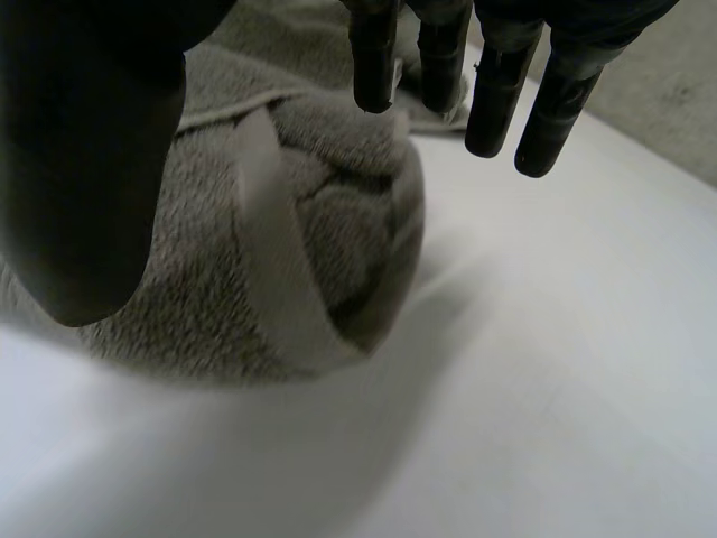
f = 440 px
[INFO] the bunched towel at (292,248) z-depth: 13.0 cm.
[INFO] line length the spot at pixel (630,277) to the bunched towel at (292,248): 25.8 cm.
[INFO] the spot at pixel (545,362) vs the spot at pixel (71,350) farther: The spot at pixel (545,362).
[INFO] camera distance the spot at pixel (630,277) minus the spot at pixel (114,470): 17.2 cm.
